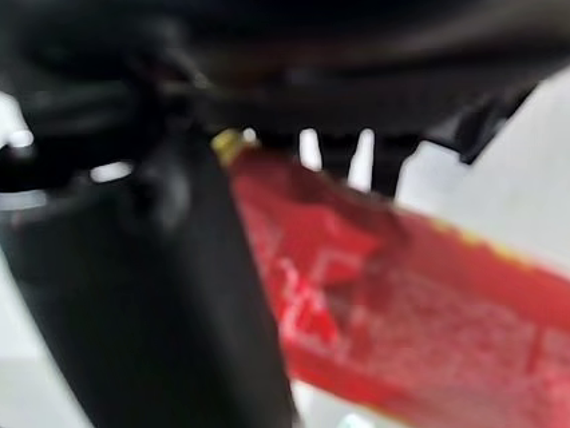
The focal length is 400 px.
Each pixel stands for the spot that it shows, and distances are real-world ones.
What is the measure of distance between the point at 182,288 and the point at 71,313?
1.4 cm

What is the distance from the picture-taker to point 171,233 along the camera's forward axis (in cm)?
5.4

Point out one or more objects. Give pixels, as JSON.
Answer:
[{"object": "red tube", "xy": [522, 339]}]

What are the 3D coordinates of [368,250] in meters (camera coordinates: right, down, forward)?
(0.019, 0.008, 0.091)

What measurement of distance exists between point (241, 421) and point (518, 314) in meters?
0.066

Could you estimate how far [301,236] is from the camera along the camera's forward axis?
3.66 inches

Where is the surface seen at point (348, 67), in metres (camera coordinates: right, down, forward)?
(0.009, -0.021, 0.057)

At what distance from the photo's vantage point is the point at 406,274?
90mm

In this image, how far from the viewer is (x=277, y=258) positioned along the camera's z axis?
0.093 metres

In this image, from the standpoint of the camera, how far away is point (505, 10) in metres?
0.049

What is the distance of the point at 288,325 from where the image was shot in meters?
0.094

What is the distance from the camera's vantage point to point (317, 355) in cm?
9.3

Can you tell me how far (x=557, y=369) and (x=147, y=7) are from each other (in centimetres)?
10.6

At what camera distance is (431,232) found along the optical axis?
0.308 ft

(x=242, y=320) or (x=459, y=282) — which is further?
(x=459, y=282)

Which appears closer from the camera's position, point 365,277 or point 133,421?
point 133,421

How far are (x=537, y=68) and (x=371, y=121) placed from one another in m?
0.027
